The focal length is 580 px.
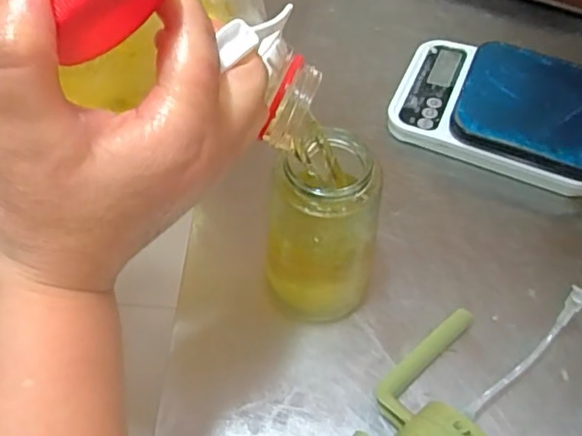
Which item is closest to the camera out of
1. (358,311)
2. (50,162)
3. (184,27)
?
(50,162)

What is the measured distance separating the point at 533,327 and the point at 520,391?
2.09 inches

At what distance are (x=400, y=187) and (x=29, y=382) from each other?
0.36m

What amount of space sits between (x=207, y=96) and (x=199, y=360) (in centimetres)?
25.1

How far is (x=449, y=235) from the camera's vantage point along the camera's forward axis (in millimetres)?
472

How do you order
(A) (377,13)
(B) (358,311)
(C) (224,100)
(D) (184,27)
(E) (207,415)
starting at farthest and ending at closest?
1. (A) (377,13)
2. (B) (358,311)
3. (E) (207,415)
4. (C) (224,100)
5. (D) (184,27)

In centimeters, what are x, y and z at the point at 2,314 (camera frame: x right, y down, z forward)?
(-9.8, 3.3, 19.5)

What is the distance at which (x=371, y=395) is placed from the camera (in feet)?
1.29

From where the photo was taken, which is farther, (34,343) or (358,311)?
(358,311)

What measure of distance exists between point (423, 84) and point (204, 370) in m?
0.33

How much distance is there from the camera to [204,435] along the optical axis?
0.38 m

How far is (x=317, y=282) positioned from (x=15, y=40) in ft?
0.91

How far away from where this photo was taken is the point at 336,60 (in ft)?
1.95

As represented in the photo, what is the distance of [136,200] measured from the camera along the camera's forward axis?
0.20 meters

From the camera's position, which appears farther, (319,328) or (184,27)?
(319,328)

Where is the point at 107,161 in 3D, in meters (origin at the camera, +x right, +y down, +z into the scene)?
(-0.060, -0.018, 0.187)

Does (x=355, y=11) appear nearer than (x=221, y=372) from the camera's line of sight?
No

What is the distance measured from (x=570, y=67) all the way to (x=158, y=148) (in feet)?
1.57

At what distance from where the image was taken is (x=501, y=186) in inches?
19.83

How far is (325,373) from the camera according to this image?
401mm

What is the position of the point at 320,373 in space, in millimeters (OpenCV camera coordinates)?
(20, 108, 401)

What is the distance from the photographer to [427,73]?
0.56 metres

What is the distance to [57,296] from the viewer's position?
200mm
